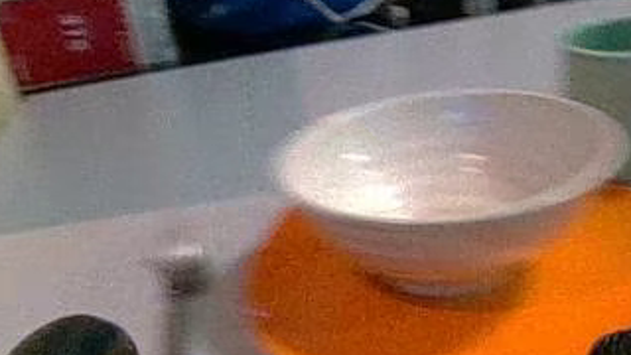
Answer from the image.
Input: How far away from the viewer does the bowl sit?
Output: approx. 16.0 inches
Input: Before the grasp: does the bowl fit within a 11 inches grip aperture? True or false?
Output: true
